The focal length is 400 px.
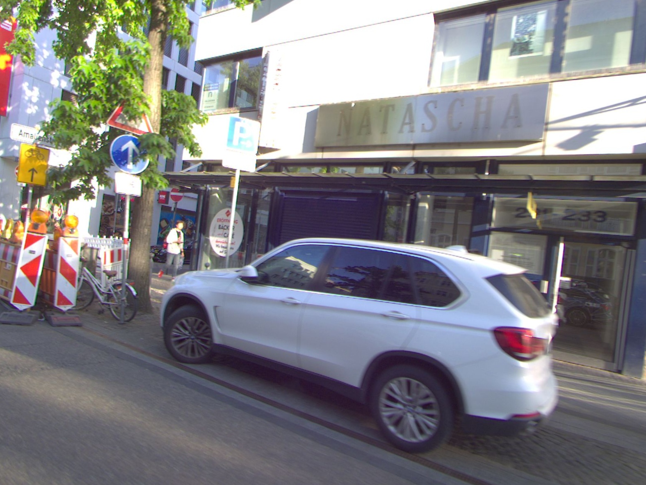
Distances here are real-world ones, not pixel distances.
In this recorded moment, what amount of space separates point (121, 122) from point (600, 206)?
9334 millimetres

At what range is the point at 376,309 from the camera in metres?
3.69

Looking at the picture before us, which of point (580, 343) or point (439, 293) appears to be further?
point (580, 343)

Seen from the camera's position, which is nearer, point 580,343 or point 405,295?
point 405,295

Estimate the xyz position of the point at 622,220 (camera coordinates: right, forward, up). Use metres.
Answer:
(7.15, 9.72, 0.49)

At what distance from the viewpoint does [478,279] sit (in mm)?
3462

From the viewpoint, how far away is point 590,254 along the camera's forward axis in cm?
1385

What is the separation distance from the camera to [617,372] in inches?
275

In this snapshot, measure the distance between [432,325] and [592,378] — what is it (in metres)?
4.87

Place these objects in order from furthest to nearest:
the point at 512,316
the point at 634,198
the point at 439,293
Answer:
the point at 634,198
the point at 439,293
the point at 512,316

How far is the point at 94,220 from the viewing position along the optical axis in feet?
71.6

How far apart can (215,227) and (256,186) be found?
255cm

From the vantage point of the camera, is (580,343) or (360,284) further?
(580,343)

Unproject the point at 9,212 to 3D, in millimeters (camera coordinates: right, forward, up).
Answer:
(-15321, 19733, 1416)

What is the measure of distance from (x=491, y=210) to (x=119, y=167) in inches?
273

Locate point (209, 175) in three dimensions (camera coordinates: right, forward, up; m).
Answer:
(-2.97, 10.64, 1.67)

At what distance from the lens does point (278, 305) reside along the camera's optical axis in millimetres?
4231

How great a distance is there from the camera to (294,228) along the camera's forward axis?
10999 mm

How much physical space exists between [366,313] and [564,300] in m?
16.1

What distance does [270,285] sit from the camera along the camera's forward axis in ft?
14.2

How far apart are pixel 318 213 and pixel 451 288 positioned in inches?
288

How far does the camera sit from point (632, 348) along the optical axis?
684 centimetres

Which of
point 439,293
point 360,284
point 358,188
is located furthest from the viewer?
point 358,188
